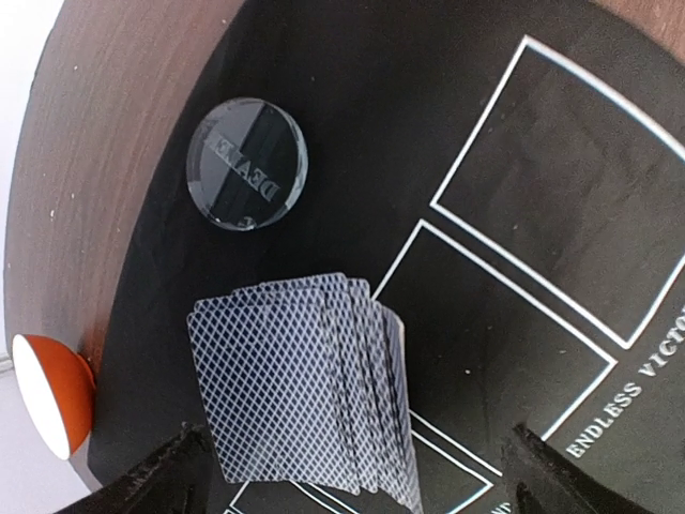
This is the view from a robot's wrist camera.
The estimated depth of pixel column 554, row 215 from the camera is 11 cm.
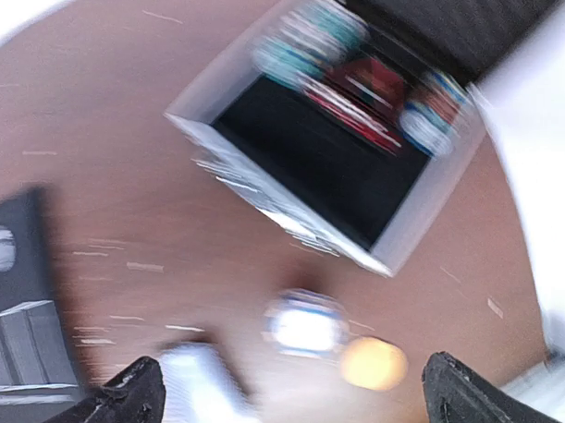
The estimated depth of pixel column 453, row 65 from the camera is 25 cm.
